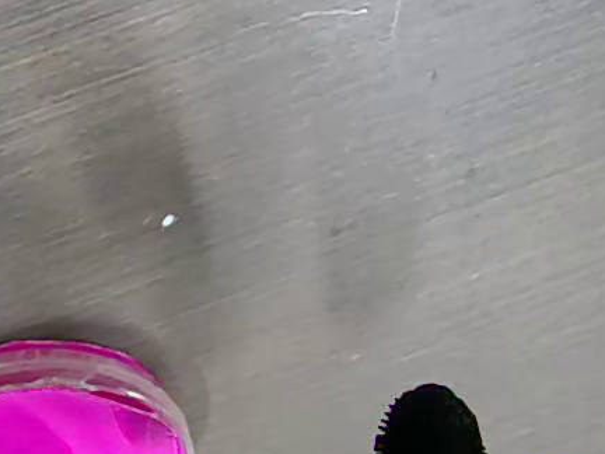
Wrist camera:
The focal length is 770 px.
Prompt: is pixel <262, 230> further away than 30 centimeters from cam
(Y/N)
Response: N.

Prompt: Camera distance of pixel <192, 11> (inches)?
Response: ~5.8 inches.

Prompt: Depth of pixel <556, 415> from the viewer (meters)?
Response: ~0.279 meters.

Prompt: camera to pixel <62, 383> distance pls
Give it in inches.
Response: ~6.8 inches.

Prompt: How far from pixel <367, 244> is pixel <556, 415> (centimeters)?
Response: ~12.6 centimeters.

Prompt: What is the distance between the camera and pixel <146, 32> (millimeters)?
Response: ~146 millimeters.

